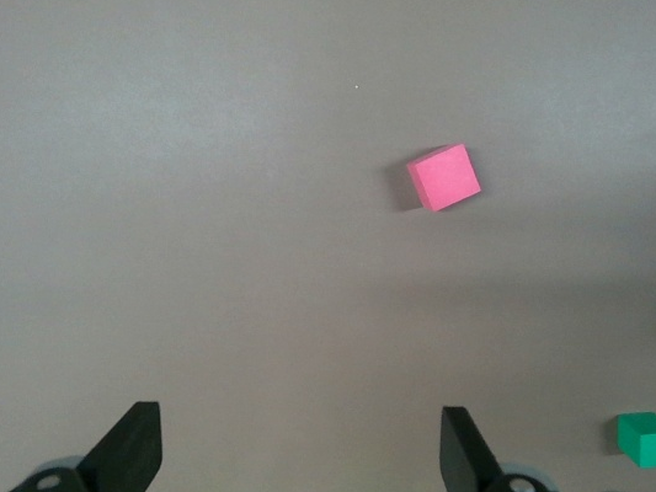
How far from the camera would you say the point at (422, 485) is?
[A] 681 millimeters
[B] 179 millimeters
[C] 349 millimeters
Answer:
A
Given 1000 millimeters, is the point at (266, 219) nearer the camera than that?
[A] Yes
[B] No
Answer:
A
camera to the point at (222, 169) distance pls
[A] 326 millimeters
[B] 602 millimeters
Answer:
B
I'd like to know which is nearer the camera: the point at (17, 491) or the point at (158, 154).
[A] the point at (17, 491)
[B] the point at (158, 154)
Answer:
A
